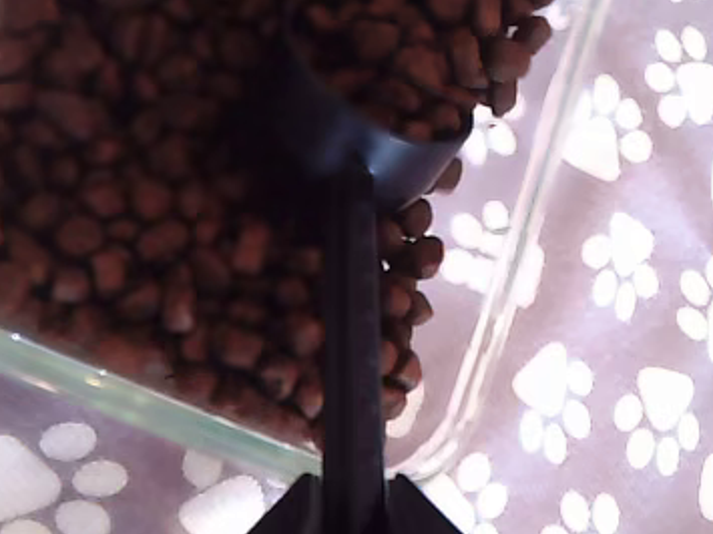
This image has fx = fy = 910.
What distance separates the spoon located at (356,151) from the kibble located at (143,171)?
I'd say 4.2 cm.
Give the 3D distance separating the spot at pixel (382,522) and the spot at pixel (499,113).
About 11.8 cm, straight-line.
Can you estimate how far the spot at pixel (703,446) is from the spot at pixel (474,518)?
About 8.7 cm.
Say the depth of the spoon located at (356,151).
Looks like 17.5 cm.
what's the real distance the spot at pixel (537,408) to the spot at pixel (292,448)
They're about 11.0 cm apart.
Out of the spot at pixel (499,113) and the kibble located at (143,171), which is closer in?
That would be the kibble located at (143,171).
